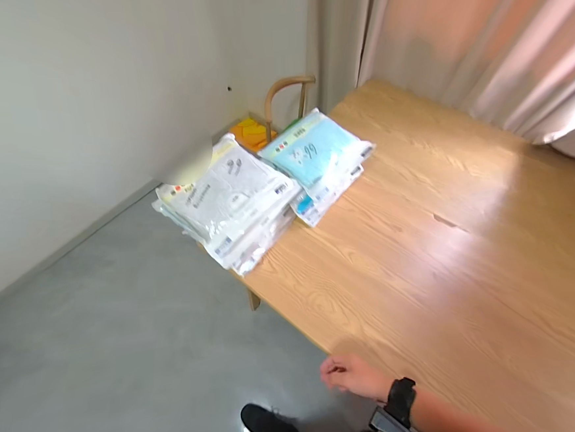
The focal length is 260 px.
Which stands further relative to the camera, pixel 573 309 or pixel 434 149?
pixel 434 149

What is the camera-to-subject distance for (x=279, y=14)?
5.645 feet

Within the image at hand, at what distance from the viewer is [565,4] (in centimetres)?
78.4

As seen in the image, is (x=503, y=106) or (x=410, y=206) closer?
(x=410, y=206)

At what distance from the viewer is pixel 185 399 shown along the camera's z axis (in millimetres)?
1398

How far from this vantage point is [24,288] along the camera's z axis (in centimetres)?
149.6

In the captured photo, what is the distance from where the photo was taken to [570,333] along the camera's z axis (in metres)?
0.72

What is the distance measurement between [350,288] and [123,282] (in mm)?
1444

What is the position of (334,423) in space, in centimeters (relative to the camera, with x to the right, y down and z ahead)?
(21.6, 94.7, 119.5)

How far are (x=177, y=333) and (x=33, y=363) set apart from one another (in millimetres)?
763

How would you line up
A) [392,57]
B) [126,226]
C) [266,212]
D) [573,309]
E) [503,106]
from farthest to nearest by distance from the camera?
1. [126,226]
2. [392,57]
3. [503,106]
4. [573,309]
5. [266,212]

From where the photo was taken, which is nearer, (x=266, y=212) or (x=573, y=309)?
(x=266, y=212)

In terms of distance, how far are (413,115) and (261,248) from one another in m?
0.94

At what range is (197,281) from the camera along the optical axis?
160.1 cm

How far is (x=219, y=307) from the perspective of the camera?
1.55 m

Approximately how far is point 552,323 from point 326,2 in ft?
4.73

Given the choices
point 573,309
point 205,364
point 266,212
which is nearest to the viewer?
point 266,212

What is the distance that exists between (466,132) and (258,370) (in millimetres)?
1518

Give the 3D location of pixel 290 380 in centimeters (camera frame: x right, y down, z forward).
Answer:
(1.7, 82.7, 132.0)

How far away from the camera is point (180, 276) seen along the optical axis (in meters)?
1.61

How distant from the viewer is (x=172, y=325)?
1.55 metres

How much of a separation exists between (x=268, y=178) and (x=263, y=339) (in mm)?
1075

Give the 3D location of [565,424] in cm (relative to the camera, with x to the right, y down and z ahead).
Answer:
(65.4, 49.0, 61.6)
